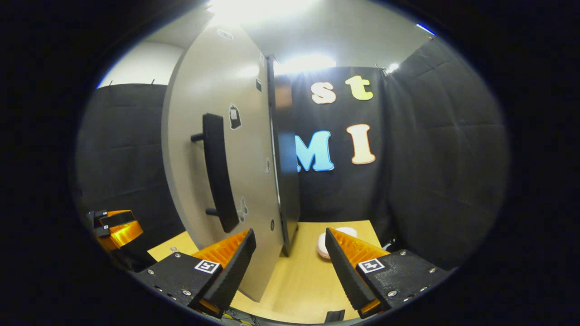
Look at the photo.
camera proximity the spot at pixel 336,86 vs the spot at pixel 293,171: The spot at pixel 293,171.
the spot at pixel 340,242 or the spot at pixel 200,152 farther away: The spot at pixel 200,152.
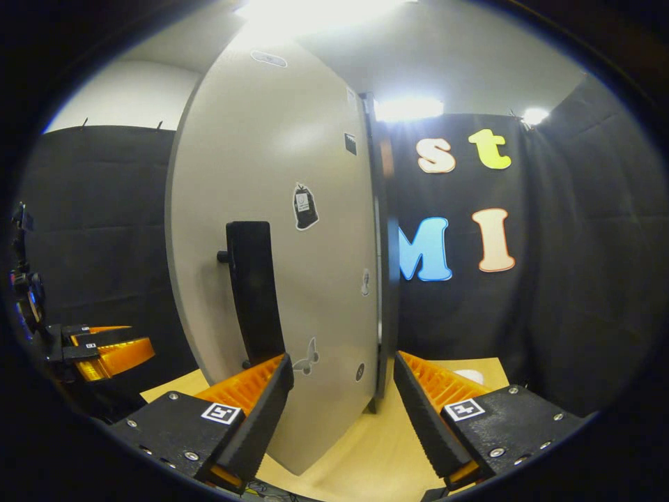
camera proximity the spot at pixel 432,282 vs the spot at pixel 385,268: The spot at pixel 385,268.
the spot at pixel 483,145 or the spot at pixel 244,391 farther away: The spot at pixel 483,145.
